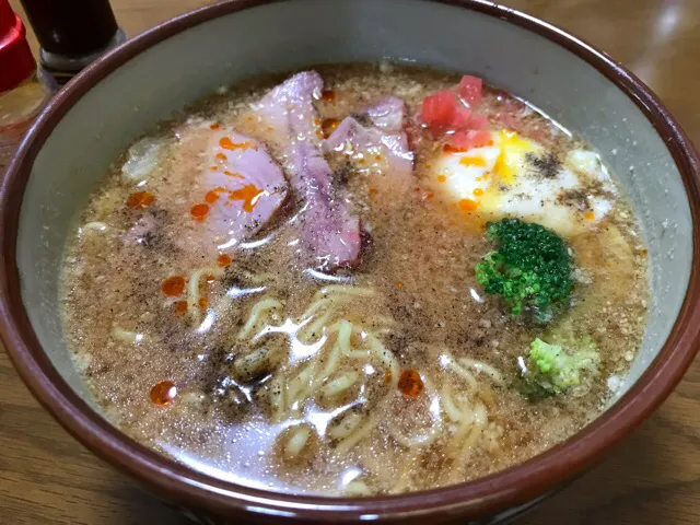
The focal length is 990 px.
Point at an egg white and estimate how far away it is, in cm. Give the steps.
Position in the image: (522, 184)
Opposite edges: (432, 171), (611, 199)
Span in pixels = sqrt((611 - 432)**2 + (199 - 171)**2) = 181 px
True span ~ 5.6 cm
Depth = focal length * true span / span in pixels = 990 * 5.6 / 181 = 30.6 cm
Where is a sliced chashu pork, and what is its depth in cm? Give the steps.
Position in the image: (310, 172)
Opposite edges: (283, 82), (340, 266)
Span in pixels = sqrt((340 - 283)**2 + (266 - 82)**2) = 193 px
True span ~ 5.9 cm
Depth = focal length * true span / span in pixels = 990 * 5.9 / 193 = 30.3 cm
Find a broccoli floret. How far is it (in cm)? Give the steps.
Position in the image: (527, 268)
Opposite edges: (492, 222), (557, 307)
Span in pixels = sqrt((557 - 492)**2 + (307 - 222)**2) = 107 px
True span ~ 3.0 cm
Depth = focal length * true span / span in pixels = 990 * 3.0 / 107 = 27.8 cm
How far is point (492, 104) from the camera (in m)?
0.330
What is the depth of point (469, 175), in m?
0.306
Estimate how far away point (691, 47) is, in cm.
37.7
